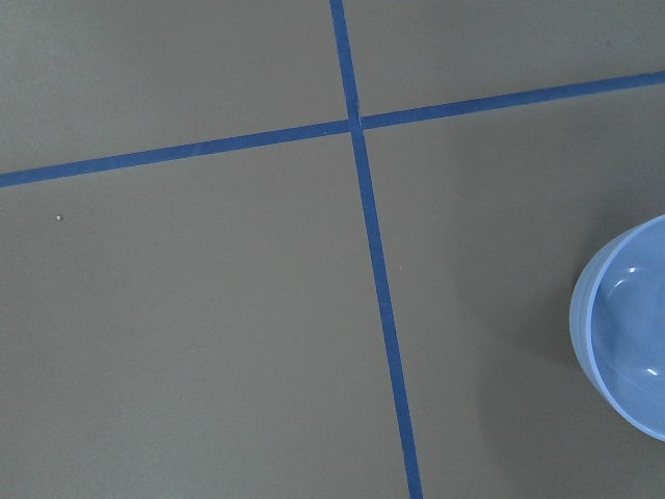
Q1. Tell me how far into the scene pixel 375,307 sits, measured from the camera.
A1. 36.9 centimetres.

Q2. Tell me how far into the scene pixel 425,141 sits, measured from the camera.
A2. Pixel 425,141 sits about 37.0 centimetres away.

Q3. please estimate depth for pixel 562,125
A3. It's 37.1 centimetres away.

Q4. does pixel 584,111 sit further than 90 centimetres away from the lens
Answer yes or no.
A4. no

